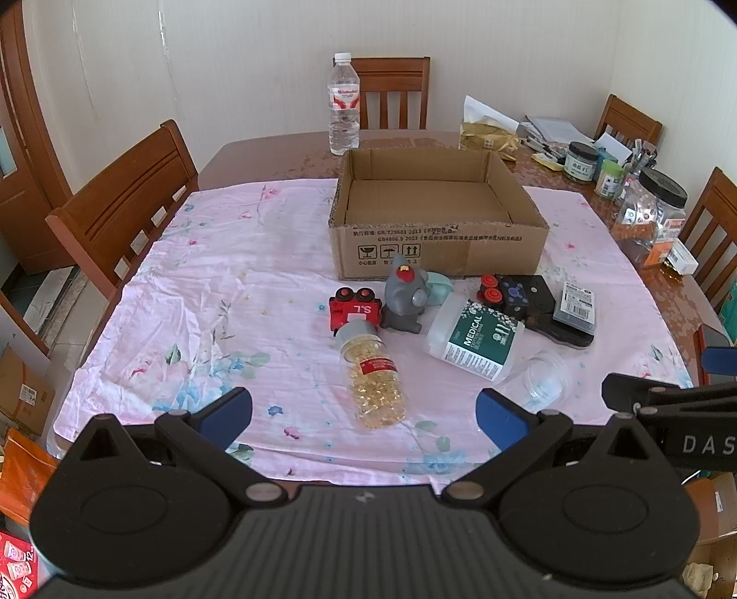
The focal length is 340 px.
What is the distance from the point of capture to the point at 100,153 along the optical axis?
4.188ft

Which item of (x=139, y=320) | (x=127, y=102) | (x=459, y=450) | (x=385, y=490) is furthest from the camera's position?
(x=127, y=102)

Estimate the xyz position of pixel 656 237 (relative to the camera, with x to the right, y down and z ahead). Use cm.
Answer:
(45.3, -11.2, 38.1)

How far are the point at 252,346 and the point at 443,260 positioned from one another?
23.0 cm

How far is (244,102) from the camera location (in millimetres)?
1224

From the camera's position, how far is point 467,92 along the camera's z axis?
1.219 m

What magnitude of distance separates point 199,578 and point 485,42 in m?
1.615

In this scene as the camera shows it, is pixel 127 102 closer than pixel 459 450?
No

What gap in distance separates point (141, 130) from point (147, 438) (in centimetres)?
179.3

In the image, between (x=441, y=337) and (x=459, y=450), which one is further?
(x=441, y=337)

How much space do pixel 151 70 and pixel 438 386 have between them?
1.691 m

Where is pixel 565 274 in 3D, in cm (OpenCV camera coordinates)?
(26.9, -4.8, 40.2)

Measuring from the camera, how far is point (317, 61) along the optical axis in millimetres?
1121

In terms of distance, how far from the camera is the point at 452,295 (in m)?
0.327

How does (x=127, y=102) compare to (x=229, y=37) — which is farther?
(x=127, y=102)

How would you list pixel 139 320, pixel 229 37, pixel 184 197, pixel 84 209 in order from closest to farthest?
pixel 139 320 → pixel 84 209 → pixel 184 197 → pixel 229 37

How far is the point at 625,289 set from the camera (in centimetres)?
38.5

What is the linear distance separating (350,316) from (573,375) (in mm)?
240

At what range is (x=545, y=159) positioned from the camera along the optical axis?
2.133ft

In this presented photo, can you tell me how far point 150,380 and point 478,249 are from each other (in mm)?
388

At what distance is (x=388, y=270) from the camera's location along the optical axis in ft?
1.287

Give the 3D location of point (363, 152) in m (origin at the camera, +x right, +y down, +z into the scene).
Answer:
(-0.002, -0.257, 0.520)

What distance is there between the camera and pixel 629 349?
31.8 centimetres
